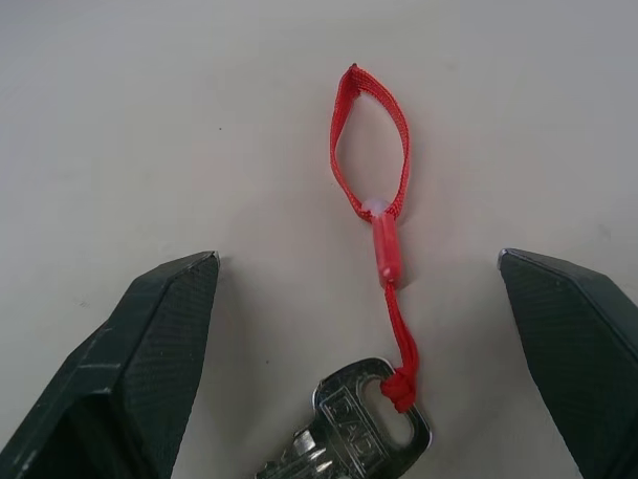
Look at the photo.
Estimate depth: pixel (162,327). About 7.0 cm.
Tell me the distance between the camera and the red keychain seen at (375,199). About 11.1 cm.
How far away from the viewer does pixel (311,466) sit? About 8.5 cm.
Of pixel (549,377) and pixel (367,173), which sits deeper in the scene? Pixel (367,173).
Please give distance of the red keychain seen at (375,199) from pixel (162,327). About 6.4 cm.
Please determine how far apart pixel (311,466) and pixel (549,377) are. About 5.1 cm.
